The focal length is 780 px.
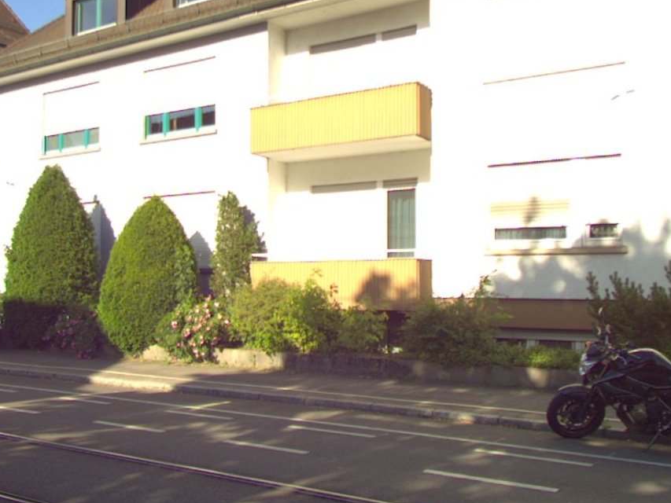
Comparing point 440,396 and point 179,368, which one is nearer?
point 440,396

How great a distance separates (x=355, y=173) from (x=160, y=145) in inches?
191

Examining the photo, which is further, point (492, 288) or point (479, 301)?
point (492, 288)

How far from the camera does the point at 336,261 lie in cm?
1489

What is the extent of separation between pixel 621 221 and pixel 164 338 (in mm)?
8222

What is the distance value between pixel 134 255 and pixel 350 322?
15.5 feet

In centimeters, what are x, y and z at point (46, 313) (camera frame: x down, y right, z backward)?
(135, -640, -1674)

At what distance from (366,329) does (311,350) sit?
110 centimetres

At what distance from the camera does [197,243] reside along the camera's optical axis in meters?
17.5

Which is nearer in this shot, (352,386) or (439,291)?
(352,386)

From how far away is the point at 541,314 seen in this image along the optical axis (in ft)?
45.2

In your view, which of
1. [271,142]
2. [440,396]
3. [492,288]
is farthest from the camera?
[271,142]

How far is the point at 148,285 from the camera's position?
15355mm

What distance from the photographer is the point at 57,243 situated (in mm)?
17048

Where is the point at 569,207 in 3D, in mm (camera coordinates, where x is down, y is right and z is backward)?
(-706, 3810, -13629)

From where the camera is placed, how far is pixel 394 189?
1611 centimetres

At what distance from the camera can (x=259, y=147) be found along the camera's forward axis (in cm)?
1582

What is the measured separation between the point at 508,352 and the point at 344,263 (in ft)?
12.2

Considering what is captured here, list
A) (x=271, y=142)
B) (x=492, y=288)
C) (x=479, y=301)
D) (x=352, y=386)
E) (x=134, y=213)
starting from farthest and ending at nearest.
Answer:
1. (x=134, y=213)
2. (x=271, y=142)
3. (x=492, y=288)
4. (x=479, y=301)
5. (x=352, y=386)

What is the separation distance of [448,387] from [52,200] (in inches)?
402

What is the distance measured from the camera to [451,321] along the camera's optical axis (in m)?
12.6

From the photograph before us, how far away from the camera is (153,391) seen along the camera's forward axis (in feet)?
38.8

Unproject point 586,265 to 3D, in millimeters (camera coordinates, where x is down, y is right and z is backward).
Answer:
(223, 4008, -13420)
